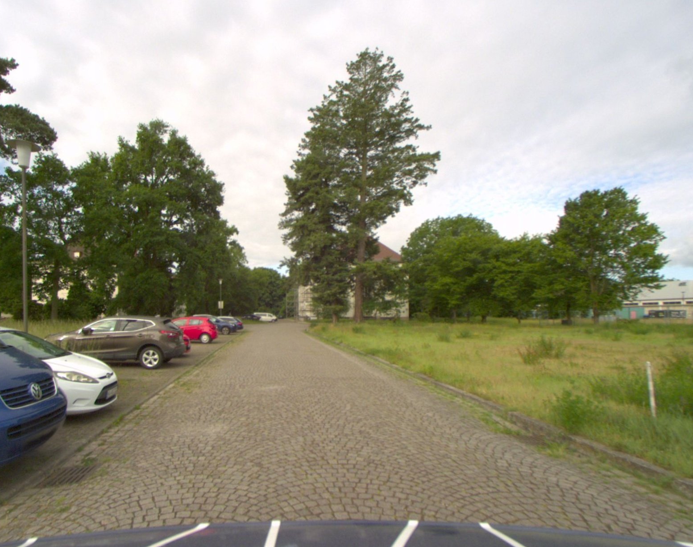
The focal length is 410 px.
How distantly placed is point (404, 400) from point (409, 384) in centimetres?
195

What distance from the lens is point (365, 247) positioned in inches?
1785

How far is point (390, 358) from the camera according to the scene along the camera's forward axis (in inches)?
542

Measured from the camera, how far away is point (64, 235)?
122 ft

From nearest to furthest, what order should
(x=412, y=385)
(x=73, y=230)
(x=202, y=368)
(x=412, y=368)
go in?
(x=412, y=385) < (x=412, y=368) < (x=202, y=368) < (x=73, y=230)

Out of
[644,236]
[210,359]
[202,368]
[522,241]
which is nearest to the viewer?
[202,368]

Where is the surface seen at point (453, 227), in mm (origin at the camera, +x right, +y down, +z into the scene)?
(16829, -7276, 72870)

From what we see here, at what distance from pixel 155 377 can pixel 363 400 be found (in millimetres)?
6165

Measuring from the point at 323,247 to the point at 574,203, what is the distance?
71.1 feet

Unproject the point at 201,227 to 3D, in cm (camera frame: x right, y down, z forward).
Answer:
(-2014, -638, 5406)

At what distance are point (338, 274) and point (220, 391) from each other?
3652cm

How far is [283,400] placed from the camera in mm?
7500

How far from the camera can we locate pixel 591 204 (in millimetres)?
36657

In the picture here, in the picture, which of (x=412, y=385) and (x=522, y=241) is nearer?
(x=412, y=385)

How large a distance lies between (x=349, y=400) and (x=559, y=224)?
38.1m

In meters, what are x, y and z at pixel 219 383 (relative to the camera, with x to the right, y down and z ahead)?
(-3.19, 2.72, 9.55)

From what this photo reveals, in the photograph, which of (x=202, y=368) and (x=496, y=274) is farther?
(x=496, y=274)

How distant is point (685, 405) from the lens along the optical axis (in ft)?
19.2

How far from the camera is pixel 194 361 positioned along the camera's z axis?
1391 centimetres

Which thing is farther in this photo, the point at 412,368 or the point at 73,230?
the point at 73,230

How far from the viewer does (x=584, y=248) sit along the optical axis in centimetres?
3527

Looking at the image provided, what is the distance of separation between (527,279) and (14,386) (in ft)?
155

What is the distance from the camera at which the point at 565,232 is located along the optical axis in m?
36.8
